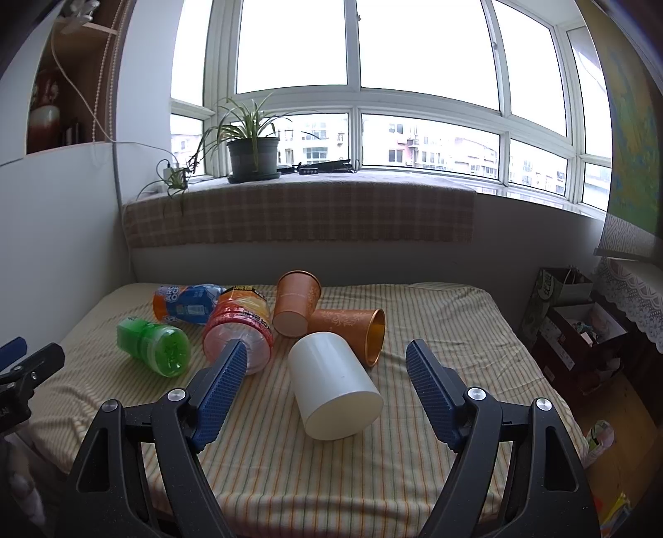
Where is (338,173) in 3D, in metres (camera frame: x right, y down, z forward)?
(0.040, -0.342, 0.803)

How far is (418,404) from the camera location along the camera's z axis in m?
0.244

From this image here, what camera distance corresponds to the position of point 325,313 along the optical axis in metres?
0.317

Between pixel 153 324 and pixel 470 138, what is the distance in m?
1.566

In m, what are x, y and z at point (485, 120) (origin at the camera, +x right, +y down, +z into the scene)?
(0.880, -0.860, 1.010)

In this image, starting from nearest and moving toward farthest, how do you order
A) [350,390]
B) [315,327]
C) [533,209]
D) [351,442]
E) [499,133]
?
[350,390], [351,442], [315,327], [533,209], [499,133]

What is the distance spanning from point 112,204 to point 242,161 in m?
0.402

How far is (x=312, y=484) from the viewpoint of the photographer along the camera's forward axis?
0.547 ft

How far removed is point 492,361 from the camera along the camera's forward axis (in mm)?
282

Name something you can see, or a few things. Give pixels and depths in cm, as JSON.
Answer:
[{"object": "potted plant", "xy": [252, 157], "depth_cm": 58.4}, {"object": "white cup", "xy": [333, 387], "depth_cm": 19.2}, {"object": "red bottle", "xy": [243, 326], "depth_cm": 26.1}, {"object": "green bottle", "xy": [155, 343], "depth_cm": 24.4}, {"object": "blue-orange bottle", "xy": [186, 301], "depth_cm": 34.9}, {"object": "table", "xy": [456, 314], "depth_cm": 38.2}]

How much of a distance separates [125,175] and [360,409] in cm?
81.0

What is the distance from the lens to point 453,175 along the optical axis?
1190mm

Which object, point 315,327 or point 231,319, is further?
point 315,327

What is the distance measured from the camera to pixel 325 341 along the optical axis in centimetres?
24.9

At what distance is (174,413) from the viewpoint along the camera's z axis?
0.060 meters

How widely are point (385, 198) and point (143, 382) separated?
0.551 meters

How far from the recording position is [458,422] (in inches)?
2.49

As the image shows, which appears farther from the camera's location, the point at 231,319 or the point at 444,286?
the point at 444,286
